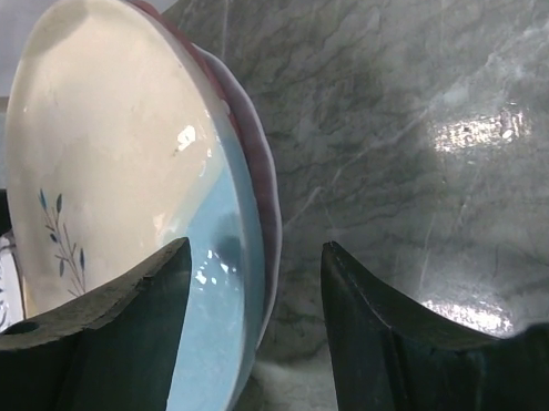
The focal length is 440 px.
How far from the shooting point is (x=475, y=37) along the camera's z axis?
146 millimetres

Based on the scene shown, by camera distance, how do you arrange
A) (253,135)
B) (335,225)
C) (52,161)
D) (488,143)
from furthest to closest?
1. (52,161)
2. (335,225)
3. (253,135)
4. (488,143)

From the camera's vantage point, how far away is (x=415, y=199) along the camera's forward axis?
16.8 cm

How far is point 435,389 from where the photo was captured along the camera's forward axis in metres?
0.05

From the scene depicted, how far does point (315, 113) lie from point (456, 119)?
6.5cm

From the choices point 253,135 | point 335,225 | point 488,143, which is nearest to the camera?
point 488,143

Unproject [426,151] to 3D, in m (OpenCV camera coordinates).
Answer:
(0.057, -0.020, 0.163)

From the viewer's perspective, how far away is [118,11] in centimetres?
16.0

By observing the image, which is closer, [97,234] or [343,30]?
[343,30]

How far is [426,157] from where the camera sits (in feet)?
0.54

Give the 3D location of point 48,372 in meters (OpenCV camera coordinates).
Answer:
(-0.029, 0.022, 0.056)

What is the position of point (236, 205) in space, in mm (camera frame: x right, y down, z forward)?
(-12, 0, 134)

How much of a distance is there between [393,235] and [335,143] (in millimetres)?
47

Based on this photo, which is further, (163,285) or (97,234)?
(97,234)

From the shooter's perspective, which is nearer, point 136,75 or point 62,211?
point 136,75

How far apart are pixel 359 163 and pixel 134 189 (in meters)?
0.10

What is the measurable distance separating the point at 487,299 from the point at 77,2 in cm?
19.6

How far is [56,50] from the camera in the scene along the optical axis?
0.666 ft

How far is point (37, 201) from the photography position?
25.1 cm

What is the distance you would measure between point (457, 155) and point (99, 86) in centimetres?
14.8

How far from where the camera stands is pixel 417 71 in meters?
0.16

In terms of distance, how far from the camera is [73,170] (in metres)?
0.22

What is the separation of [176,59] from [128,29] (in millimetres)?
37
